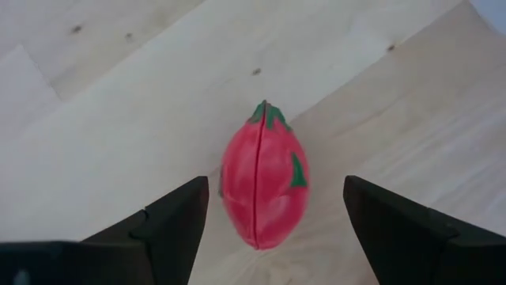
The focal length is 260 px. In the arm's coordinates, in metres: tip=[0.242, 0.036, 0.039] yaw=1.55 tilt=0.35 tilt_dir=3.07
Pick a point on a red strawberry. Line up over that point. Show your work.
Red strawberry: at (264, 188)
Going straight down, the gripper lands at: (277, 187)
Gap right in the image ≈ -0.006 m
Gap up in the image ≈ 0.000 m
Image right, in the arm's axes = (cos(yaw), sin(yaw)) = (cos(1.55), sin(1.55)) = (0.021, 1.000)
Image up, in the arm's axes = (-sin(yaw), cos(yaw)) = (-1.000, 0.021)
Move = gap right × image right + gap up × image up = -0.006 × (0.021, 1.000) + 0.000 × (-1.000, 0.021) = (0.000, -0.006) m
Target = tip + move = (0.242, 0.036) + (0.000, -0.006) = (0.242, 0.030) m
Distance to move = √(0.000² + (-0.006)²) = 0.006 m
Lined up to begin with (within 0.02 m)? 0.006 < 0.02, so yes
